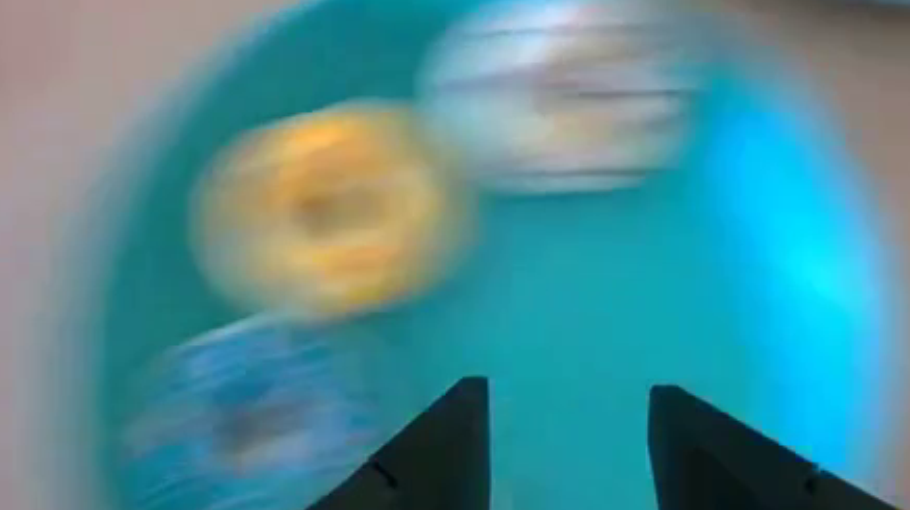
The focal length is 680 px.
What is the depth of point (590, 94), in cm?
19.1
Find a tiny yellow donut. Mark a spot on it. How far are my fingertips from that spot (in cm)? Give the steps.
Where the fingertips would meet: at (580, 412), depth ≈ 11.0 cm
Tiny yellow donut: at (325, 207), depth ≈ 18.1 cm
Forward = object depth − fingertip depth = 18.1 − 11.0 = 7.1 cm
Right of the fingertips ≈ -6.2 cm
Down from the fingertips ≈ -4.3 cm
Total distance = √(forward² + right² + down²) = √(7.1² + (-6.2)² + (-4.3)²) = 10.4 cm
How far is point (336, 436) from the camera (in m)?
0.185
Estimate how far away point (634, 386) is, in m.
0.222
